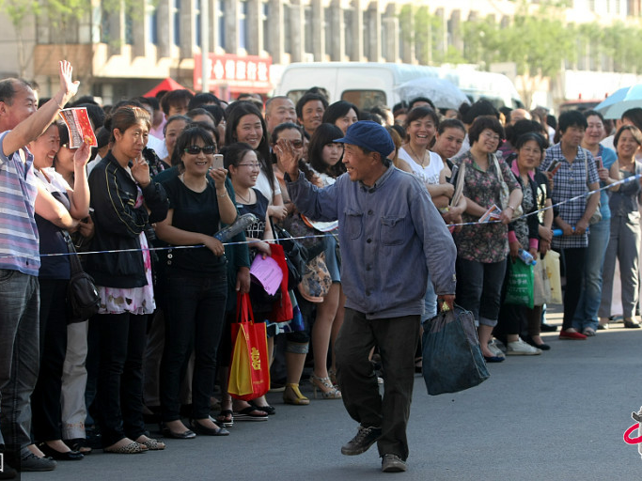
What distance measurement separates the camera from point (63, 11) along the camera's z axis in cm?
3917

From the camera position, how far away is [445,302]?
7.22 meters

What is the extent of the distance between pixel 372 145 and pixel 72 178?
2.09 meters

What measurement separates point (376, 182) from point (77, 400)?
2301mm

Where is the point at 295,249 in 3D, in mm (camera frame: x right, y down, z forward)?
(-191, 67, 9068)

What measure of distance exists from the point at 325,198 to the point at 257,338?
138 cm

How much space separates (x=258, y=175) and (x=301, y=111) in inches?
119

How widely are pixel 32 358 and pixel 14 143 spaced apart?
1317 mm

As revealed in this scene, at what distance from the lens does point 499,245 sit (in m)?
11.0

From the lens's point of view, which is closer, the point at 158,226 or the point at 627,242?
the point at 158,226

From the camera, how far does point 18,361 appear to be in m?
6.90

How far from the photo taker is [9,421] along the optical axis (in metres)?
6.90

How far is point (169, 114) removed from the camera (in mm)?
12061

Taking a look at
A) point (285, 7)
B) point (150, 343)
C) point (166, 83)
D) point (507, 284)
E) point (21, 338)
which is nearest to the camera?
point (21, 338)

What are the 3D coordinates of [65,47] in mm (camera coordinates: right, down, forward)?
(-8892, -6719, 41851)

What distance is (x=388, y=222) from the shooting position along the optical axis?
720 cm

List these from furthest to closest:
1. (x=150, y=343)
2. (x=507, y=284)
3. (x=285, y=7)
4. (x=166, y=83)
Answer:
(x=285, y=7)
(x=166, y=83)
(x=507, y=284)
(x=150, y=343)

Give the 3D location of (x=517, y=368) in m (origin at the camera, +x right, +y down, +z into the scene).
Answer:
(1.75, 1.14, 10.77)

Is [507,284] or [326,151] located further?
[507,284]

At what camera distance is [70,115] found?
22.6 ft

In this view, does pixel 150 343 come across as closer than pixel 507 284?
Yes

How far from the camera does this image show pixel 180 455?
746 centimetres

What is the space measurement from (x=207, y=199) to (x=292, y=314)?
51.7 inches
